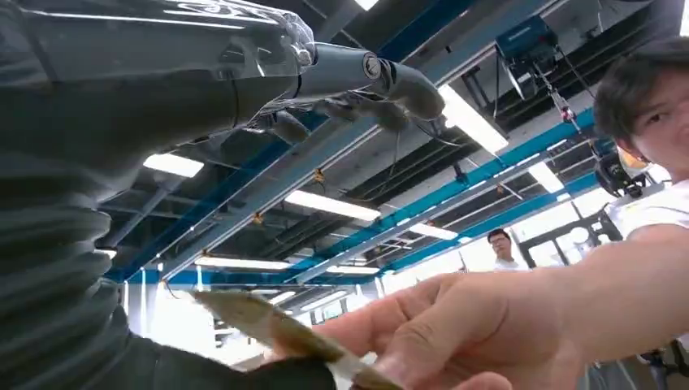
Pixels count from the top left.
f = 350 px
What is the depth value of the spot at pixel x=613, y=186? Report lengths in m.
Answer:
~1.549 m
